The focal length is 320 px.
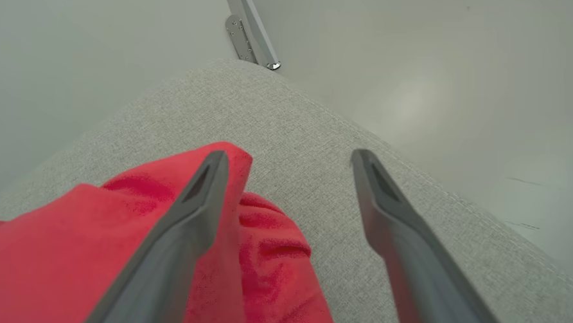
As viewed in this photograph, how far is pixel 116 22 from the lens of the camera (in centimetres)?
47.6

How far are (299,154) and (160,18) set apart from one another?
40.5 cm

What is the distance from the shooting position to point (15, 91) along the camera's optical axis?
45.2 centimetres

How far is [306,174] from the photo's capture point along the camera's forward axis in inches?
10.78

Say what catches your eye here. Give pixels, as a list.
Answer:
- red garment [60, 264]

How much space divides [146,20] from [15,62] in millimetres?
198

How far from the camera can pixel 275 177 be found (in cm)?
27.4

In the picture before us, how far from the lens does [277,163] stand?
0.279 metres

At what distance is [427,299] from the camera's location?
0.065m

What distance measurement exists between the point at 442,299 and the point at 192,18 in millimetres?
603

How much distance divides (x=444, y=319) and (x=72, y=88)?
602 mm

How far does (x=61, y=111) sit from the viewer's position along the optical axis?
0.514m

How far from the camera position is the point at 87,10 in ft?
1.442

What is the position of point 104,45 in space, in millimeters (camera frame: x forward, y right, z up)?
(488, -295, 188)

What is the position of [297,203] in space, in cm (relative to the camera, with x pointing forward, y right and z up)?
(26.2, 0.9, -3.4)
